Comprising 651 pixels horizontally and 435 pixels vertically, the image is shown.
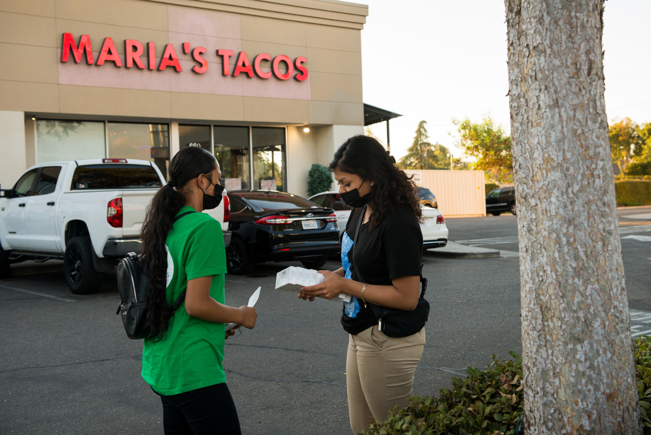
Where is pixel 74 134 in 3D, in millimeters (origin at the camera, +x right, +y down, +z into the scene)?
(-7596, -2509, 16547)

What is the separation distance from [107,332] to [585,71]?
19.1 ft

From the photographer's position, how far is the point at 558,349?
1.93 m

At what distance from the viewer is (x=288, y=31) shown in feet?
62.0

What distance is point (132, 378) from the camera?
4719 mm

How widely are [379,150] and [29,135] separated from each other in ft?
53.0

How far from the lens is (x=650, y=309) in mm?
7172

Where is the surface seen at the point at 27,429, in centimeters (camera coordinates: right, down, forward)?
(-204, 145, 373)

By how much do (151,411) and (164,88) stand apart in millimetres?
14376

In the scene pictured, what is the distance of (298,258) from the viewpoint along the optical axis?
10141mm

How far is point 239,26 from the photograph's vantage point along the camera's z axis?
59.3 feet

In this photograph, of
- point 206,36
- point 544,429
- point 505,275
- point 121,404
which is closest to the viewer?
point 544,429

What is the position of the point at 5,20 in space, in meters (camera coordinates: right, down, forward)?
(-8.64, -5.30, 14.74)

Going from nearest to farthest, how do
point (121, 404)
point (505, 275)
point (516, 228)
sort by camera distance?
1. point (121, 404)
2. point (505, 275)
3. point (516, 228)

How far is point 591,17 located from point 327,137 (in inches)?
713

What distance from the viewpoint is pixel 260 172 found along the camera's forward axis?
19.8 metres

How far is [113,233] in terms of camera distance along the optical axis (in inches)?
312

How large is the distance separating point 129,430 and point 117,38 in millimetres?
14985

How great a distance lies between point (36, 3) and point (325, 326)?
13.8m

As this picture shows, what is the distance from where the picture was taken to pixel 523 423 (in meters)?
2.16

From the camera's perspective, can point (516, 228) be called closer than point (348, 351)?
No

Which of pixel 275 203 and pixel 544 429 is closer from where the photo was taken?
pixel 544 429
